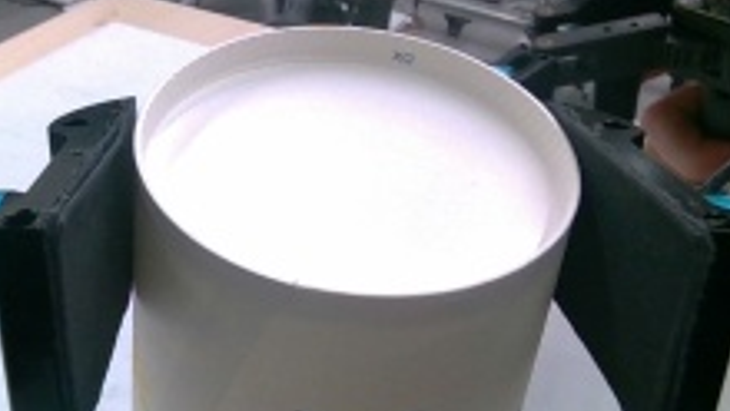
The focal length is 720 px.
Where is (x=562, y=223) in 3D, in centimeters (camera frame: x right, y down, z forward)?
(2.2, 0.2, 8.7)

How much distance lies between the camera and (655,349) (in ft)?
0.283

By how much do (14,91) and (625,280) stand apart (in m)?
0.495

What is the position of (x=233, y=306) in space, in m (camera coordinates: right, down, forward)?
(-0.015, 0.011, 0.079)

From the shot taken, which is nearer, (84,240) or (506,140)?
(84,240)

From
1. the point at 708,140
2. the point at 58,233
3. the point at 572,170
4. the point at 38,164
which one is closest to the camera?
the point at 58,233

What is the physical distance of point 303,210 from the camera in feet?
0.289

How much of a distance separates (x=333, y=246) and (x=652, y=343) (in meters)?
0.037

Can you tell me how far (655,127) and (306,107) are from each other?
9.73 inches

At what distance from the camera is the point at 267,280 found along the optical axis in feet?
0.250

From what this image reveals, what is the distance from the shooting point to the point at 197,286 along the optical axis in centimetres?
8.1

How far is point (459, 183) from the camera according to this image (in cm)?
9.5

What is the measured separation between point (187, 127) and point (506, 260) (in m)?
0.044

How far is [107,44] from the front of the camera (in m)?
0.575

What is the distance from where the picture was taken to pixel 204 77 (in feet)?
0.337

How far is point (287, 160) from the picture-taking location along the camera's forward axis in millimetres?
94

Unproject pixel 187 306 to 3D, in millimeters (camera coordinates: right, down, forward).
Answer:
(-21, 12, 83)

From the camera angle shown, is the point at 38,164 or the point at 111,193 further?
the point at 38,164

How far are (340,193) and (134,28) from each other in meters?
0.576

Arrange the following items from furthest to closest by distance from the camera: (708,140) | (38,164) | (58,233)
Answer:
(38,164) → (708,140) → (58,233)

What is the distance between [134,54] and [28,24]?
5.535ft

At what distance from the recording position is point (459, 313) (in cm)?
8.0
